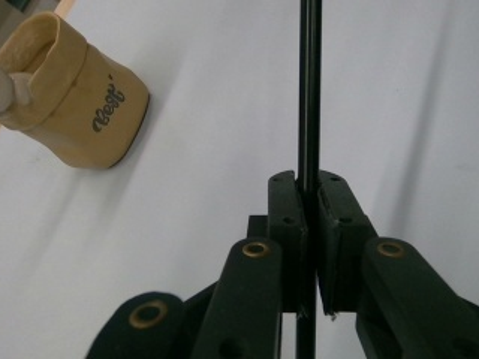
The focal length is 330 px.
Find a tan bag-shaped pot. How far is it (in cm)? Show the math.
Position in the image: (81, 115)
Opposite edges: (34, 138), (99, 52)
Apparent size = sqrt((99 - 34)^2 + (138 - 52)^2) = 108 px
Physical size: about 7.0 cm
Depth = focal length * physical size / apparent size = 330 * 7.0 / 108 = 21.4 cm
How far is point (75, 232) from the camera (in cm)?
24.1
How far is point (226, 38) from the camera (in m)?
0.245
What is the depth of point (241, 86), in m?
0.221
